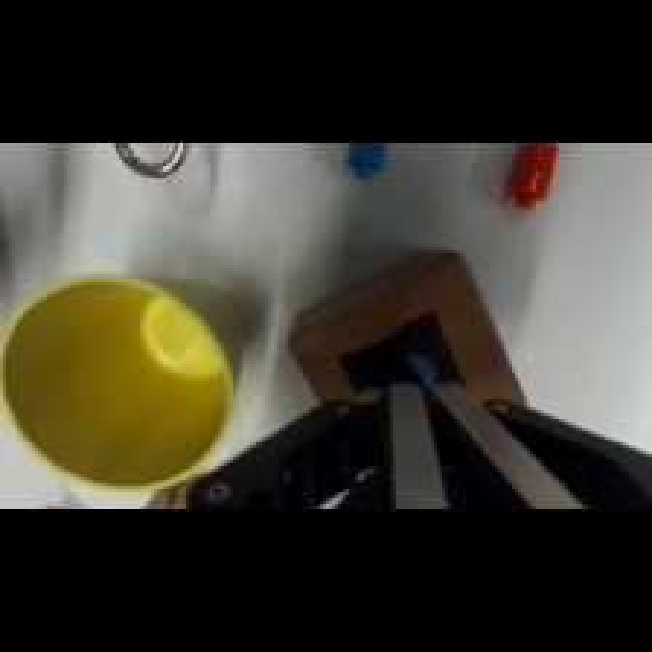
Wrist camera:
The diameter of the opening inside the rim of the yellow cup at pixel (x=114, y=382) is 7.6 cm.
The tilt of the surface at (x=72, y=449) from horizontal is 84 degrees.
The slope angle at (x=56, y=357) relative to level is 85 degrees.
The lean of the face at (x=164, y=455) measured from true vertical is 7 degrees.
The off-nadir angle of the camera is 12 degrees.
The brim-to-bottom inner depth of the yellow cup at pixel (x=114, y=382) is 7.8 cm.
